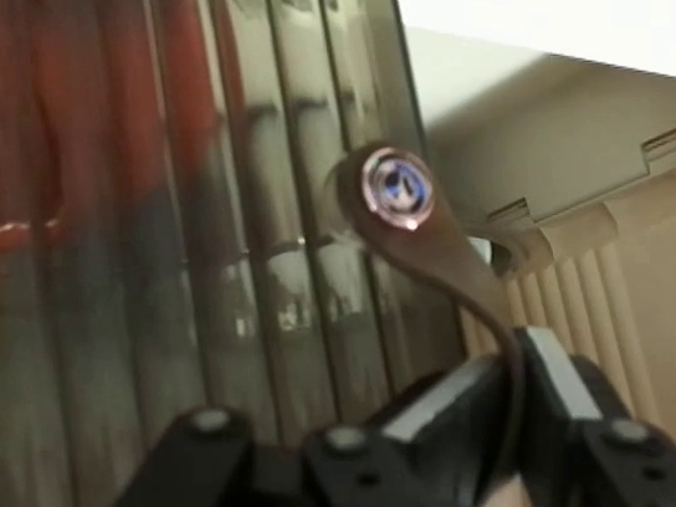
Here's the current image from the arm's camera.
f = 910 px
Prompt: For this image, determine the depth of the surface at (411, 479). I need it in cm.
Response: 11.9 cm

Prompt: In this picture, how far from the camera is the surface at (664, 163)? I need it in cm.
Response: 38.2 cm

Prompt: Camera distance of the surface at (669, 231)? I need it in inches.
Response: 15.1 in

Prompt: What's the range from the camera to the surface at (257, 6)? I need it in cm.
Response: 20.2 cm

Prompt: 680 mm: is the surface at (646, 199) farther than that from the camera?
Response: nope

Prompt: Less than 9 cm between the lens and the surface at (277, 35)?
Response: nope

